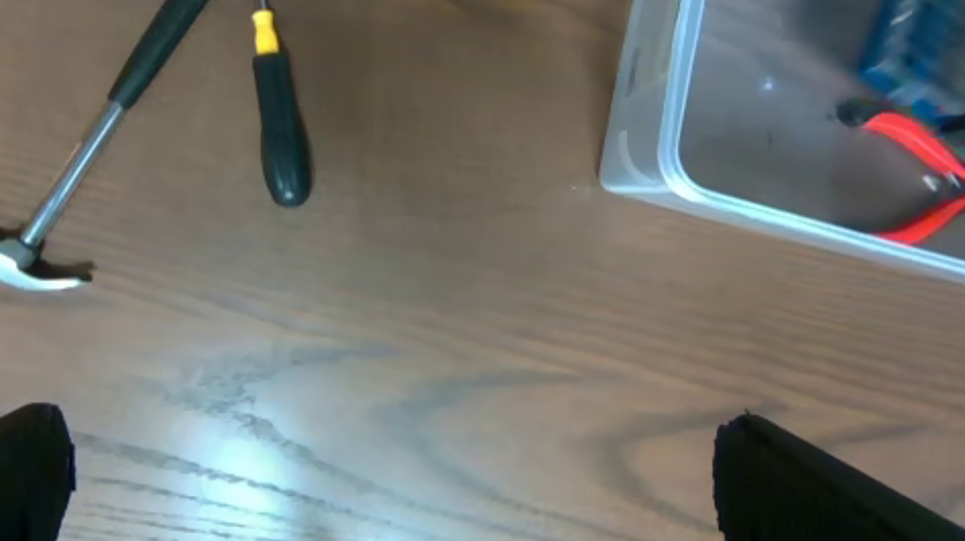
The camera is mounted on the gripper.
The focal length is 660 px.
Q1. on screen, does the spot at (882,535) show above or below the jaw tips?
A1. The spot at (882,535) appears below the jaw tips in the image.

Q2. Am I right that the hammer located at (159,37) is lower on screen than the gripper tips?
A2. No.

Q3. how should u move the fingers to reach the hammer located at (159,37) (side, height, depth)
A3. The fingertips need to go 11.9 centimeters left, 0.5 centimeters up and 26.5 centimeters forward.

